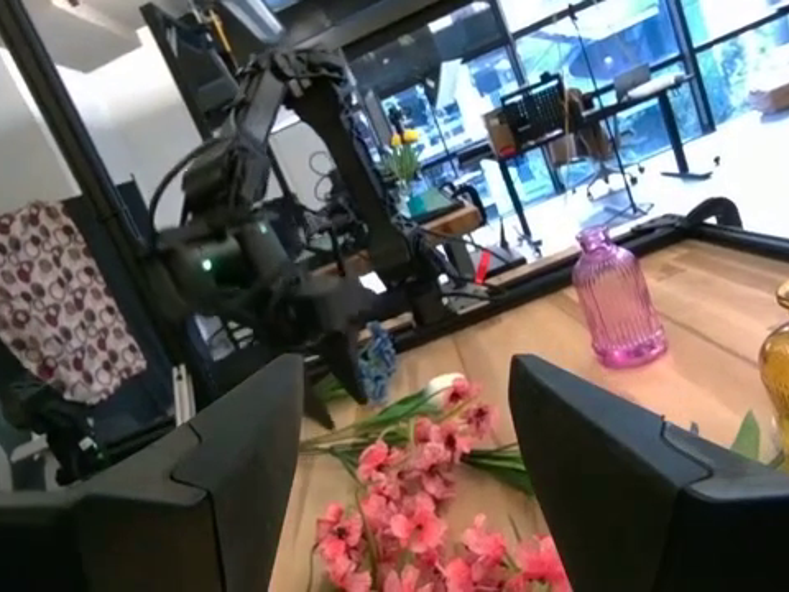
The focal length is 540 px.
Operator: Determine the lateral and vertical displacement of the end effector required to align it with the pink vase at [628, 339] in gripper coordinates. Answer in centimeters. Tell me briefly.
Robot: The gripper should go 22.5 cm right and 15.5 cm down.
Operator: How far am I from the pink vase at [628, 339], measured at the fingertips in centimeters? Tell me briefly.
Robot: Looks like 43.6 cm.
